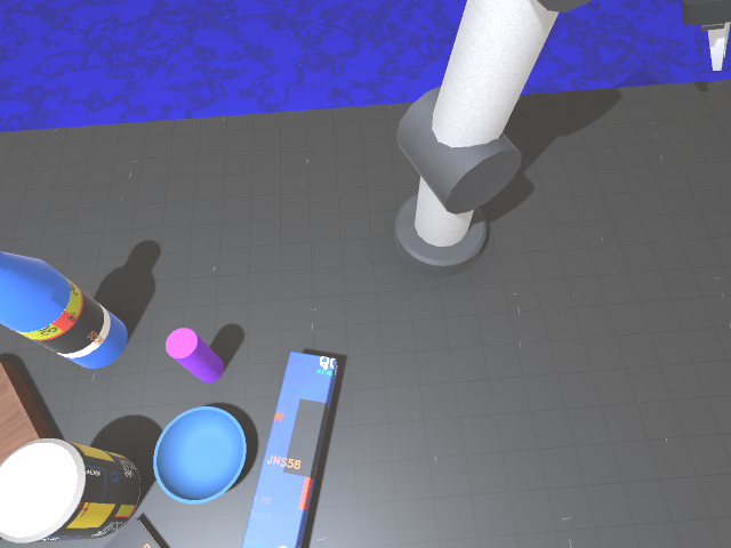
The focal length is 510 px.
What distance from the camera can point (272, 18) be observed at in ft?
6.655

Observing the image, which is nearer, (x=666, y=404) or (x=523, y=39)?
(x=523, y=39)

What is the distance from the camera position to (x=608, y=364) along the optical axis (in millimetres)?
529

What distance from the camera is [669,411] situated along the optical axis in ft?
1.662

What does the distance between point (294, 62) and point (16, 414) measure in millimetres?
1694

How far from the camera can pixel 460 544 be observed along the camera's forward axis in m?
0.460

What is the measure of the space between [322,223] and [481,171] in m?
0.244

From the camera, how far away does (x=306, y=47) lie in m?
1.954

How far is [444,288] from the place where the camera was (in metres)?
0.570

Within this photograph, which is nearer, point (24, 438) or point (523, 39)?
point (523, 39)

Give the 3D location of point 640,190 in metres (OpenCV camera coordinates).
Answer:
(0.336, -0.103, 0.622)

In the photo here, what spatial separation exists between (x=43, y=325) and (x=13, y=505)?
140 mm

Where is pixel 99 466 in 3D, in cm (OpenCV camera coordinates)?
(-21.9, 15.9, 42.0)

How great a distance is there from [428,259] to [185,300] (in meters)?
0.274

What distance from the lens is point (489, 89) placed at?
14.24 inches

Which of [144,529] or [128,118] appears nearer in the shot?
[144,529]

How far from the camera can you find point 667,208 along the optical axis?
610mm

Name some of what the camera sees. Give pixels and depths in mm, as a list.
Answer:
- cylinder [194, 354]: 458 mm
- bowl [199, 454]: 494 mm
- can [65, 492]: 383 mm
